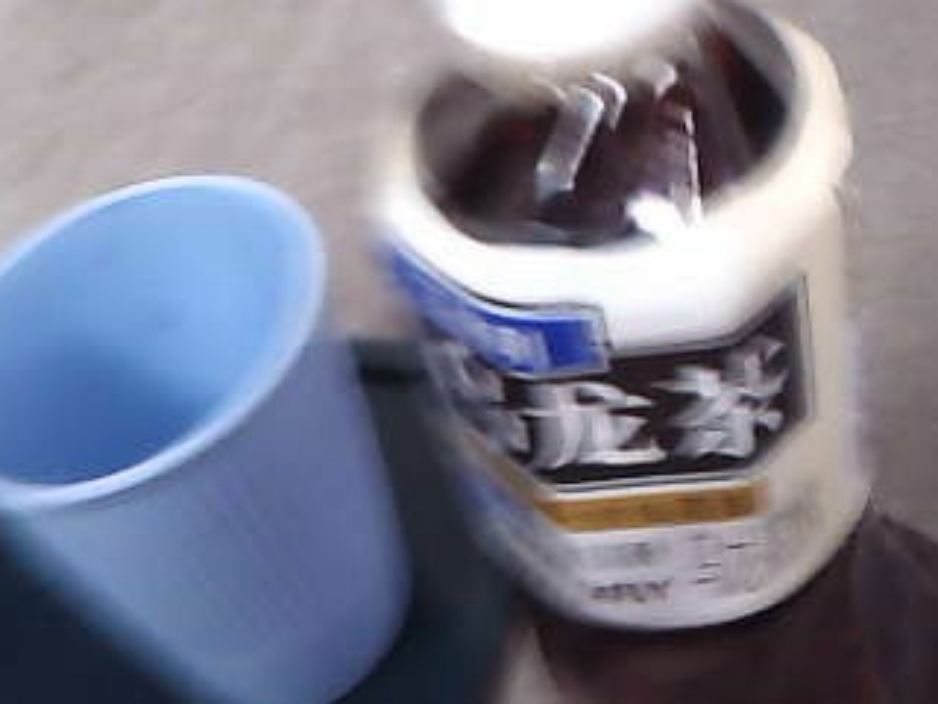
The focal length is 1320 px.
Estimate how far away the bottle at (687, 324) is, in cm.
16.0
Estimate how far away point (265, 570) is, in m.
0.259
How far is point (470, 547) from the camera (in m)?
0.320
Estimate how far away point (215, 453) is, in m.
0.231
